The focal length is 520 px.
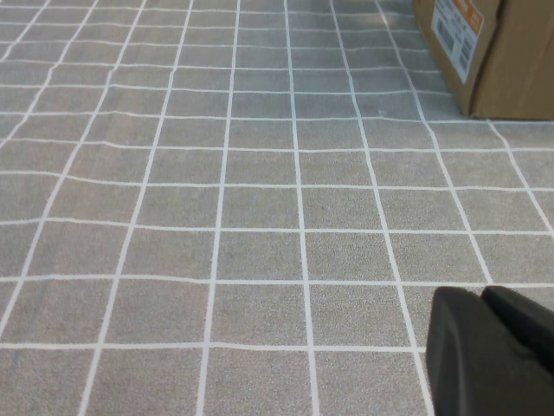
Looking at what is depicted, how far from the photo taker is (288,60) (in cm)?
45.6

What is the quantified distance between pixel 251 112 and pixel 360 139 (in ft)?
0.279

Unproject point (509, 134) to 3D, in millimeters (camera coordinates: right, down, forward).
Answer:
(168, -61, 380)

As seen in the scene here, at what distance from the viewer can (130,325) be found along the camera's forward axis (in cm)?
25.2

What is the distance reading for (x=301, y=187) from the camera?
0.331m

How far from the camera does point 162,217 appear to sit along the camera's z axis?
30.8cm

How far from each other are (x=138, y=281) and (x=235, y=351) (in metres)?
0.066

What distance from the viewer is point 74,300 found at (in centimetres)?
26.2

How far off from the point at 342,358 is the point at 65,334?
129mm

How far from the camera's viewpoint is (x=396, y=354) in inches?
9.61

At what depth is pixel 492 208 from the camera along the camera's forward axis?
32.1 cm

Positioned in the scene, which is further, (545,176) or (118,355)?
(545,176)

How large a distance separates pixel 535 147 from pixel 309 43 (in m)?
0.218

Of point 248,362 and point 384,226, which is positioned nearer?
point 248,362

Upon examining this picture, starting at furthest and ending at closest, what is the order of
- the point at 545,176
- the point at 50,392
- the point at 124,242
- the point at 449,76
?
the point at 449,76, the point at 545,176, the point at 124,242, the point at 50,392

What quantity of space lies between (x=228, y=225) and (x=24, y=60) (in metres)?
0.269

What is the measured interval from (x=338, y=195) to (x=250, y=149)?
7.3cm

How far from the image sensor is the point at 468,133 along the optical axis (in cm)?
38.0

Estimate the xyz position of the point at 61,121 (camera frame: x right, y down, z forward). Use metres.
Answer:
(-0.151, -0.070, 0.378)

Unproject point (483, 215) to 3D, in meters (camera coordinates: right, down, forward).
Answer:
(0.125, -0.003, 0.316)

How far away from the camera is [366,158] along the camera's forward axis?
35.5 cm

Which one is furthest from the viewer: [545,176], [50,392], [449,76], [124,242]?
[449,76]

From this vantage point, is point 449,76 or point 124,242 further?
point 449,76
